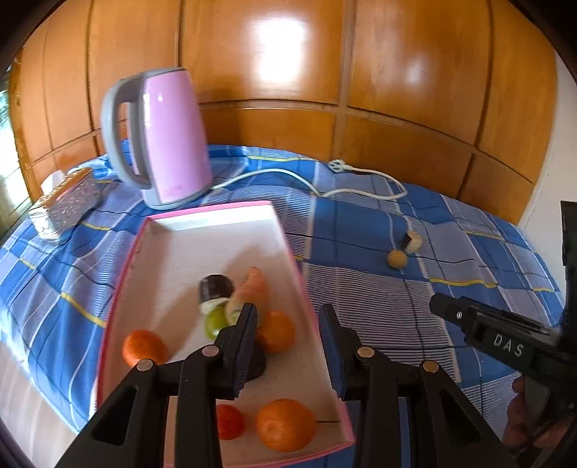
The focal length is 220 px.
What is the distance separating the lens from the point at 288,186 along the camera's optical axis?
0.380 metres

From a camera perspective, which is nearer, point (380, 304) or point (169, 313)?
point (169, 313)

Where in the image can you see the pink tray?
[213,211]

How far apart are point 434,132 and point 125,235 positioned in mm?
683

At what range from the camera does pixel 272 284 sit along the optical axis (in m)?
0.235

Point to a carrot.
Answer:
(254, 286)

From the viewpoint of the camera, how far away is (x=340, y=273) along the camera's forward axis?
0.857ft

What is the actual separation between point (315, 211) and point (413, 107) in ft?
1.197

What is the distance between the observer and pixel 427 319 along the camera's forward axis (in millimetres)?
212

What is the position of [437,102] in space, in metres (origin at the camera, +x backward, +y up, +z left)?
(-0.341, 0.351, -0.355)

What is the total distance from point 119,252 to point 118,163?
0.421ft

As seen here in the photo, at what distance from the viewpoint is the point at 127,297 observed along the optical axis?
192 millimetres

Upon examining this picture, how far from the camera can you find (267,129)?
457 mm

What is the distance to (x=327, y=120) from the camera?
431 mm

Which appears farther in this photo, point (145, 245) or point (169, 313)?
point (145, 245)

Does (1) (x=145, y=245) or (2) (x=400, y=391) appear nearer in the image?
(2) (x=400, y=391)

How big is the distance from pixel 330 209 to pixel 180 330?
0.274 m

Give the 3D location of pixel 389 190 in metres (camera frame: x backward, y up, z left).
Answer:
(-0.430, 0.130, -0.223)

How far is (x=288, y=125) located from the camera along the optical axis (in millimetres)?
448
